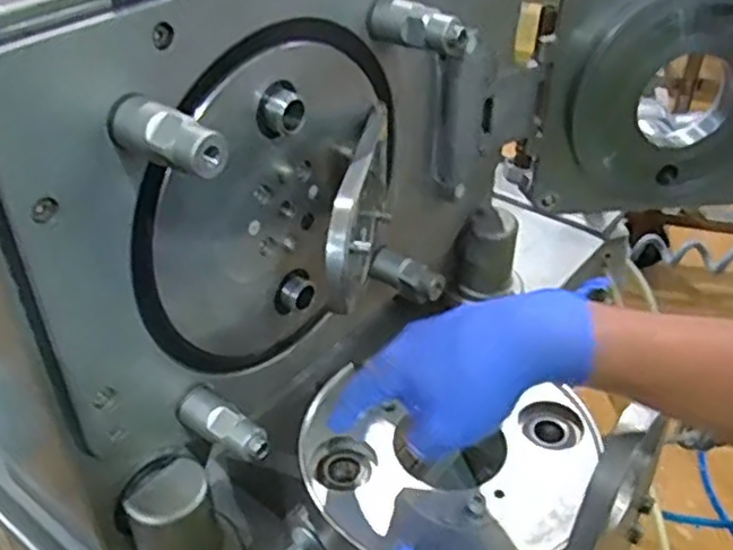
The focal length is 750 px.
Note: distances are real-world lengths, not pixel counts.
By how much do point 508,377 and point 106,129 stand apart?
0.247 meters

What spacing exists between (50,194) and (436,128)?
0.363 metres

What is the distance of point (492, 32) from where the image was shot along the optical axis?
0.686 meters

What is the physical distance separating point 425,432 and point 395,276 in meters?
0.251

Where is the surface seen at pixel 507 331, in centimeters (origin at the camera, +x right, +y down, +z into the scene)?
(7.3, 2.9, 38.8)

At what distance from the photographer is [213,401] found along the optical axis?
0.522 meters

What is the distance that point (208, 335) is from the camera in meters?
0.528

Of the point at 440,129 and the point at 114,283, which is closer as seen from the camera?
the point at 114,283

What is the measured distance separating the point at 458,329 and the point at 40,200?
22.6 cm

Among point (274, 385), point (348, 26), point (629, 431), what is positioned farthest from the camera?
point (274, 385)

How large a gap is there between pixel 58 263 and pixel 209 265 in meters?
0.127

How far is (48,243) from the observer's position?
1.284ft

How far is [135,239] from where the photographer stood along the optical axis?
1.438ft

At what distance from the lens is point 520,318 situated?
1.262ft

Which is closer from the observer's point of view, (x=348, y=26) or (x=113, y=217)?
(x=113, y=217)

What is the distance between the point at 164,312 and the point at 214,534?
7.98 inches

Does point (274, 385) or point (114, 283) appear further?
point (274, 385)

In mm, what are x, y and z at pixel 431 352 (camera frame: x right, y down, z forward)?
(35, 42, 410)

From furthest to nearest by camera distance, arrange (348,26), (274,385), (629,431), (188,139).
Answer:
1. (274,385)
2. (348,26)
3. (629,431)
4. (188,139)

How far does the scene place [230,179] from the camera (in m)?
0.494

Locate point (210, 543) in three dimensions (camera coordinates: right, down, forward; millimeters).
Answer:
(-119, 206, 575)

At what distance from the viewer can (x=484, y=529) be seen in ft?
1.556

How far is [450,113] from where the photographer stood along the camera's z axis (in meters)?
0.664
